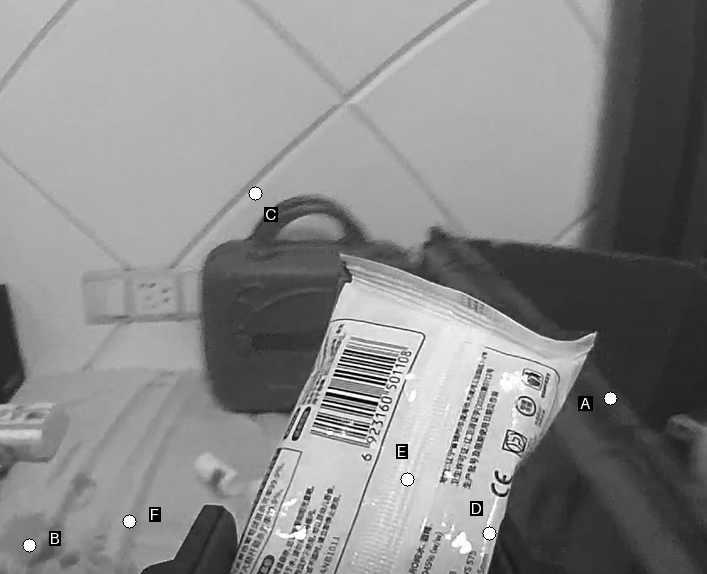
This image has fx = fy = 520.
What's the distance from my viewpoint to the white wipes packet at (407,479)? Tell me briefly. The depth is 4 inches.
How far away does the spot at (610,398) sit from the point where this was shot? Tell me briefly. It's about 9 inches away.
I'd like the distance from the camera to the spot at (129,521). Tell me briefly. Estimated at 20 inches.
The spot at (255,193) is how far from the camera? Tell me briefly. Roughly 30 inches.
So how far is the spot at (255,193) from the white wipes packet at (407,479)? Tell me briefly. I get 28 inches.
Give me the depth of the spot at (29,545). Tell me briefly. Approximately 17 inches.
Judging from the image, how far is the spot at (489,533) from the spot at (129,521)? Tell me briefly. My estimate is 21 inches.
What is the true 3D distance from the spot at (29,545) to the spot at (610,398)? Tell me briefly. Around 23 inches, point to point.
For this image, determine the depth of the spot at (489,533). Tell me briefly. Roughly 4 inches from the viewpoint.
